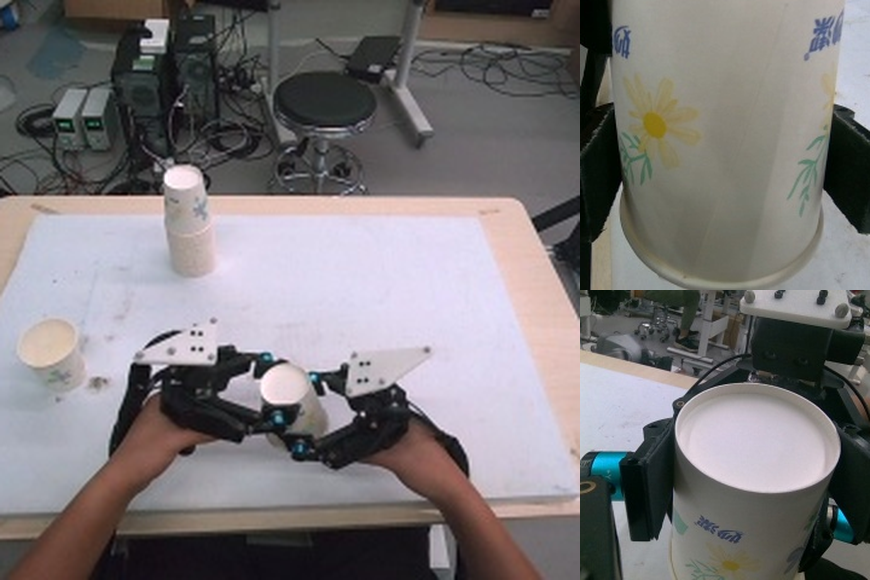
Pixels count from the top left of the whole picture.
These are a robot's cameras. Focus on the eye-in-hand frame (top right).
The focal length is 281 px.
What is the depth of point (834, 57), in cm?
7.4
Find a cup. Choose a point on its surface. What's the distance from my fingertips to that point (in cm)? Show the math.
Where the fingertips would meet: at (716, 156), depth ~ 11.2 cm
Cup: at (718, 121), depth ~ 7.0 cm
Ahead = object depth - fingertip depth = 7.0 - 11.2 = -4.2 cm
Right of the fingertips ~ -0.3 cm
Down from the fingertips ~ -1.2 cm
Total distance = sqrt(ahead**2 + right**2 + down**2) = sqrt((-4.2)**2 + (-0.3)**2 + (-1.2)**2) = 4.4 cm
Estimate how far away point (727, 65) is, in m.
0.066
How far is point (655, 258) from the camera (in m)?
0.091
